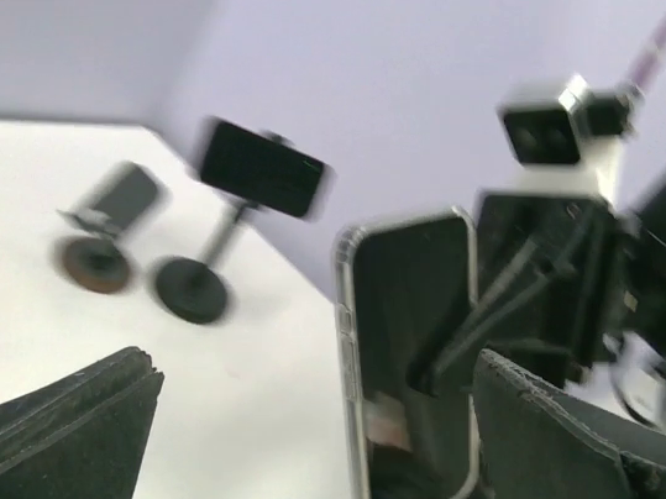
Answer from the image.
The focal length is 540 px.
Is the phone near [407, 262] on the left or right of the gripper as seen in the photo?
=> right
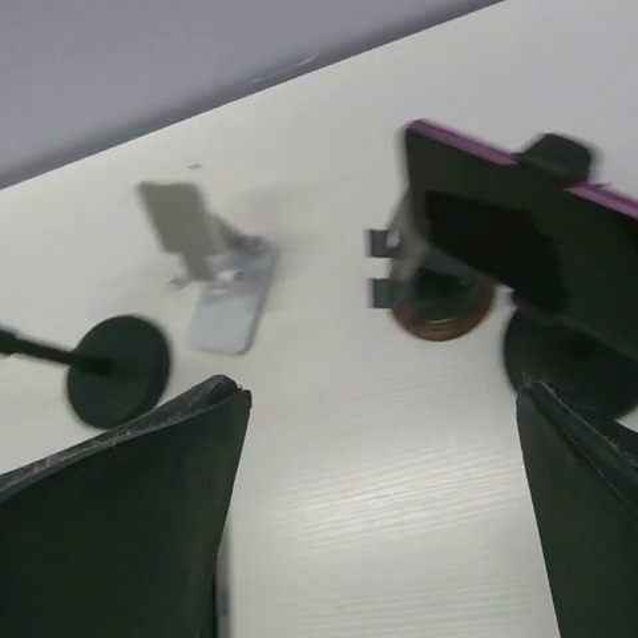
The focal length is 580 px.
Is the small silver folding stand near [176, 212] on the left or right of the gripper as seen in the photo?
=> left
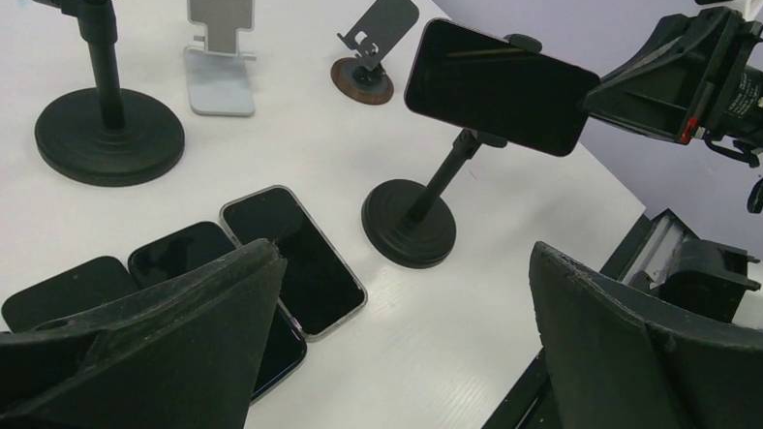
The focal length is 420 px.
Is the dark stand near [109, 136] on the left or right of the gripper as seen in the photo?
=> left
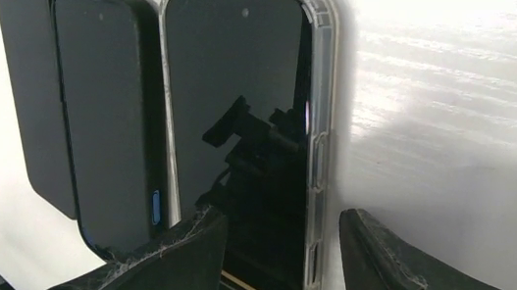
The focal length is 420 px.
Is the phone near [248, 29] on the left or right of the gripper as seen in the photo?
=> left
